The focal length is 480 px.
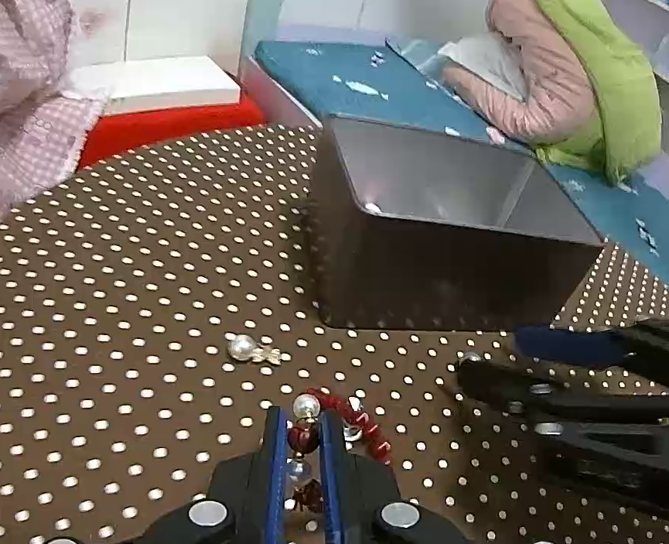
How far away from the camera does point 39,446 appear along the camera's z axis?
0.475 ft

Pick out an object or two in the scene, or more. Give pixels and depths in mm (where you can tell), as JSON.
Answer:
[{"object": "red bead bracelet", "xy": [305, 441]}, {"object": "round table", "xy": [31, 308], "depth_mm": 189}, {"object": "pink-green jacket", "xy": [572, 68], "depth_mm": 1121}]

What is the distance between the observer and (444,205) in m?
0.303

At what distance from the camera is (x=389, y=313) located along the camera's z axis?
0.226 metres

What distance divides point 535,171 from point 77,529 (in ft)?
1.004

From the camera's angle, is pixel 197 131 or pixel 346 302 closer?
pixel 346 302

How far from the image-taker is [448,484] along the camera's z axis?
177 mm

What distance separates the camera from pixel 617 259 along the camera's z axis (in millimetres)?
358

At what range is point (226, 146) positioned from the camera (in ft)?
1.088

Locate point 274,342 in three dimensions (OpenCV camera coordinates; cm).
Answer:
(-2.7, 3.2, 21.2)

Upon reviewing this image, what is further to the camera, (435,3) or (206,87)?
(435,3)

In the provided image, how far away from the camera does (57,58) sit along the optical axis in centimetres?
87.3

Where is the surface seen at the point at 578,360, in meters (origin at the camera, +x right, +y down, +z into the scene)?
(0.120, 0.041, 0.207)

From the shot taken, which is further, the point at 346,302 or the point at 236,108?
the point at 236,108

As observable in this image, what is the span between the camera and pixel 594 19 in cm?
112.2

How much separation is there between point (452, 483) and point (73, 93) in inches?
47.42

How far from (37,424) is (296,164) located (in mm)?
244

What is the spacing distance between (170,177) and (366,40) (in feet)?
5.035
